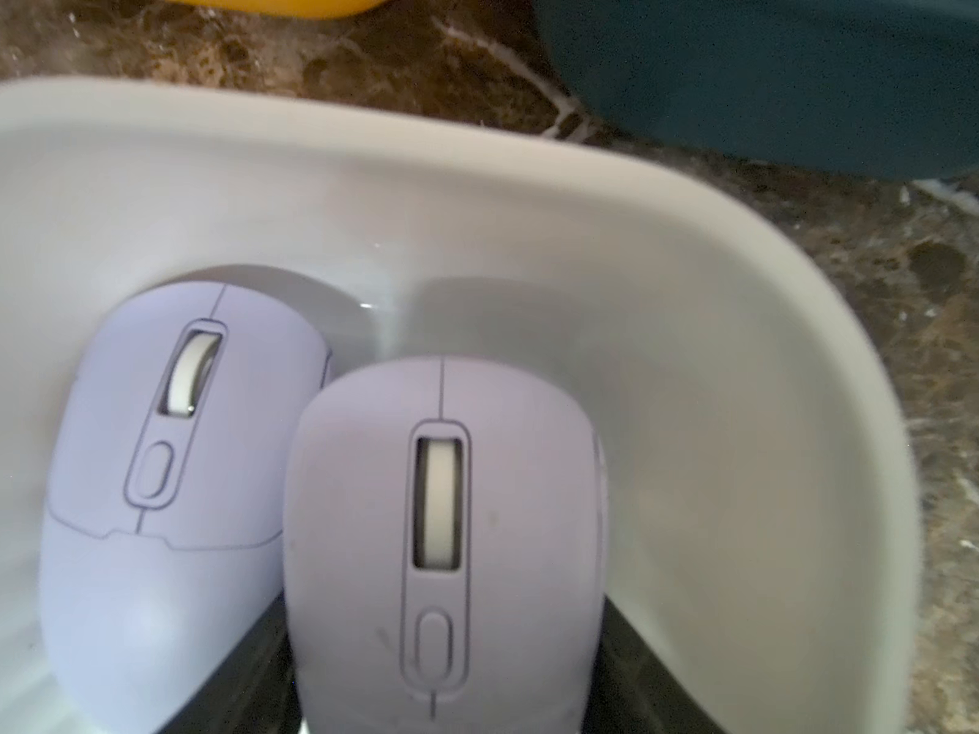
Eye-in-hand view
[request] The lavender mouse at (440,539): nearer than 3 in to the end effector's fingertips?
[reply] Yes.
